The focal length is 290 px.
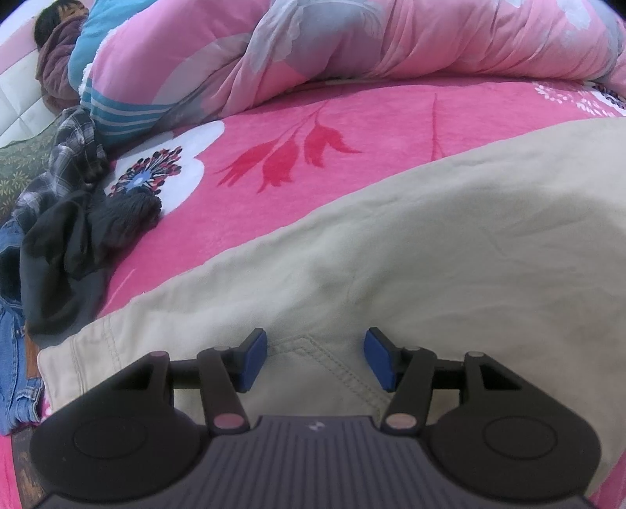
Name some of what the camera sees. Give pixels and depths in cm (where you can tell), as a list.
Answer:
- pink bedspread (313,129): 29.9 cm
- beige trousers (430,243)

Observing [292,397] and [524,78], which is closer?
[292,397]

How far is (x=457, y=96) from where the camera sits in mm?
306

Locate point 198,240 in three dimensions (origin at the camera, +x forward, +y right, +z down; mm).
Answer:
(234, -99, -25)

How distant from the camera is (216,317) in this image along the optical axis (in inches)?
6.26

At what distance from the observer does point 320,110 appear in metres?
0.326

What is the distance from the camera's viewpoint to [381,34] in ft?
0.958

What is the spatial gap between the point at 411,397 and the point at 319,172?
0.221 m

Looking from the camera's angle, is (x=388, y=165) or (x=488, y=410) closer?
(x=488, y=410)

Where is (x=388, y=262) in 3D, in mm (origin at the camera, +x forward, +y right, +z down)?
(154, 38, -4)

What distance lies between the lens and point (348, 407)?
5.00 inches

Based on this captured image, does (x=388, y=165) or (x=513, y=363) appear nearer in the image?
(x=513, y=363)

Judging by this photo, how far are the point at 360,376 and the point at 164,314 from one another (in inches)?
4.96

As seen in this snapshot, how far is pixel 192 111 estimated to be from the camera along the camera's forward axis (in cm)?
37.0

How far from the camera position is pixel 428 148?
24.7cm

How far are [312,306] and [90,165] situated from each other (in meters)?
0.421

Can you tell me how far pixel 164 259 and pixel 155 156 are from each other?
0.739ft

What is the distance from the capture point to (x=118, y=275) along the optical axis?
23.3cm
